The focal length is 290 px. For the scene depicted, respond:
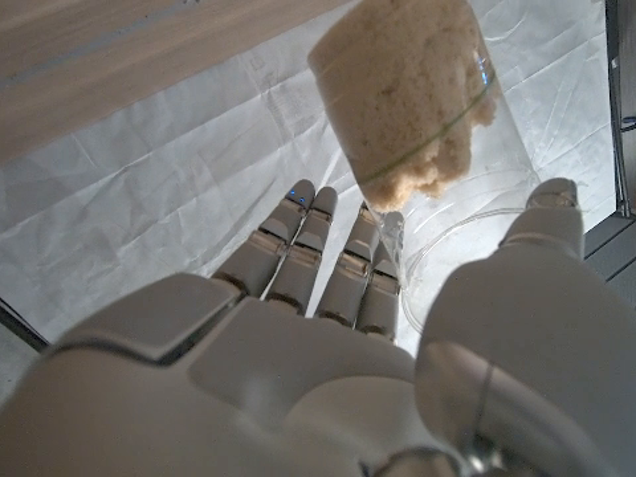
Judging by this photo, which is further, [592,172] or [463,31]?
[592,172]

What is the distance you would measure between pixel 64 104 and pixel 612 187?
140.5 centimetres

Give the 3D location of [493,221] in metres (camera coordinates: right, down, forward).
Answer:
(0.066, -0.006, 0.104)

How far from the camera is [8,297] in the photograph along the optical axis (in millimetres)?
619

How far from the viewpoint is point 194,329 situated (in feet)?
0.22

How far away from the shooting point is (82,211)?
61.0cm

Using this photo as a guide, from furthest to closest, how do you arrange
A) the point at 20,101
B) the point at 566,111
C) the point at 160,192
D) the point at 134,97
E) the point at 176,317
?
the point at 566,111 > the point at 160,192 > the point at 134,97 > the point at 20,101 > the point at 176,317

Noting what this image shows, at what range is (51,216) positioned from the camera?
23.70 inches

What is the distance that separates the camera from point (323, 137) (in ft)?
2.18

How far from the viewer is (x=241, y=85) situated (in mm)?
614

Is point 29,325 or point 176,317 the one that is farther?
point 29,325

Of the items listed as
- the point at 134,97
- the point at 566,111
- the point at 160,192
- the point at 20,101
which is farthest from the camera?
the point at 566,111

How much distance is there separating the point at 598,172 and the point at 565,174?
149mm

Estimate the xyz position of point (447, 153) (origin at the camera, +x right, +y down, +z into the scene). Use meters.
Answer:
(0.042, -0.026, 0.093)

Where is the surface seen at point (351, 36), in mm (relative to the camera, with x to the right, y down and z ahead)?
(11, -58, 94)

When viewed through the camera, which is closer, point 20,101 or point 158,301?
point 158,301

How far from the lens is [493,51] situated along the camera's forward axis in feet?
2.31

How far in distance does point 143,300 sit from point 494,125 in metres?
0.11

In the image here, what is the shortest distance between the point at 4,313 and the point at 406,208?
2.696 ft

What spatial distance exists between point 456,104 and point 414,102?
13 millimetres

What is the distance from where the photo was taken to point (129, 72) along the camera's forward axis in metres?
0.45

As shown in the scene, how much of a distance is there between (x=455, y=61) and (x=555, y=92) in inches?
38.56

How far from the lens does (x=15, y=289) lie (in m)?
0.62
